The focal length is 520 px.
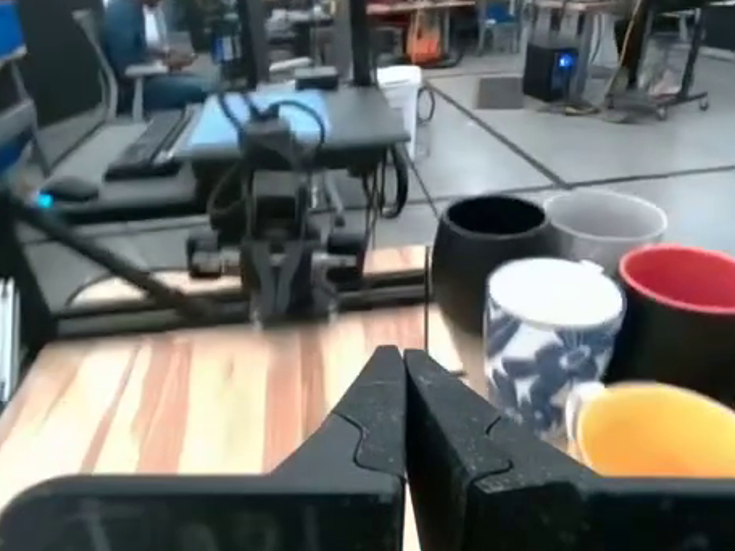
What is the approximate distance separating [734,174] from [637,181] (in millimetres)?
656

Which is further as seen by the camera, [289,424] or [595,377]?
[289,424]

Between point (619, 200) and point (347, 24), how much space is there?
42.50 inches

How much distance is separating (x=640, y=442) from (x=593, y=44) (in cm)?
552.6

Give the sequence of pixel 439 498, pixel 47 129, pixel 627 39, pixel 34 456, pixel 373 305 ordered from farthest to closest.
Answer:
pixel 627 39 > pixel 47 129 > pixel 373 305 > pixel 34 456 > pixel 439 498

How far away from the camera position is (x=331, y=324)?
2.502ft

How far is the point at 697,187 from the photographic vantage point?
3314mm

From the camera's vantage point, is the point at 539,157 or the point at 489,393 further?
the point at 539,157

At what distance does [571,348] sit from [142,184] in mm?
1011

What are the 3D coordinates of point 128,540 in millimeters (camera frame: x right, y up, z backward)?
(-16, -18, -34)

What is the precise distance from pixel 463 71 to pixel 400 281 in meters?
5.70

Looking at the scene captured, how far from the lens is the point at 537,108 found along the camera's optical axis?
195.29 inches

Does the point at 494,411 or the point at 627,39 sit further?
the point at 627,39

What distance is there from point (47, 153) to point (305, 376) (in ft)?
10.88

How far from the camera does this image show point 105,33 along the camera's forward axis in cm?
319.2

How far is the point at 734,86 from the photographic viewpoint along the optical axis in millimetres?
5221

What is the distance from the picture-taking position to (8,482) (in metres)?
0.53

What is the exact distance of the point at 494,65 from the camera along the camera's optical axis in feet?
19.77

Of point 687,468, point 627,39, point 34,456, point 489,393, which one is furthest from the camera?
point 627,39

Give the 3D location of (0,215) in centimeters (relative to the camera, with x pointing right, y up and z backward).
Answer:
(-44.7, 7.4, -62.0)

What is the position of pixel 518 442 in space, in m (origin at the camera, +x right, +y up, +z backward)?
(0.019, -0.021, -0.067)

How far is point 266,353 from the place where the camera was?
2.317 ft

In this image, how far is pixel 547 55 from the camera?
5.00m
